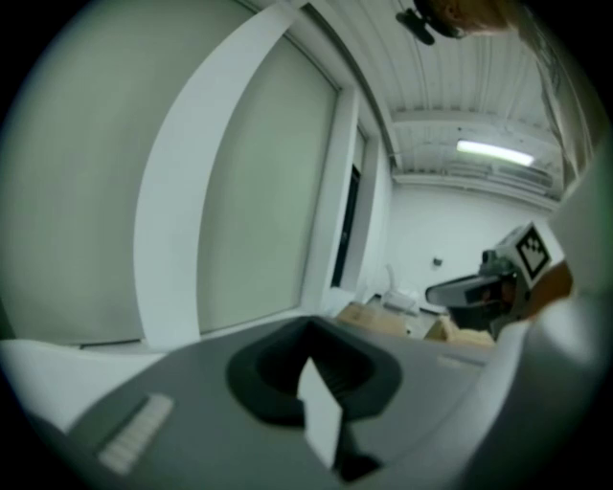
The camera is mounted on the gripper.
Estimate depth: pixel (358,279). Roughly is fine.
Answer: approx. 172 cm
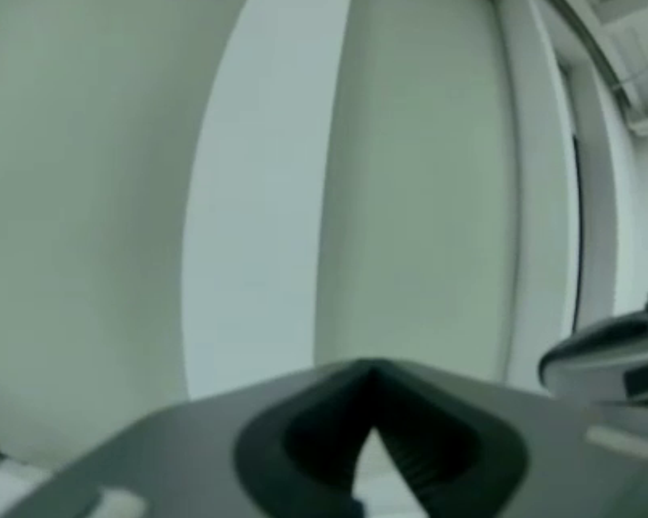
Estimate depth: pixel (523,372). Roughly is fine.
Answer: approx. 67 cm
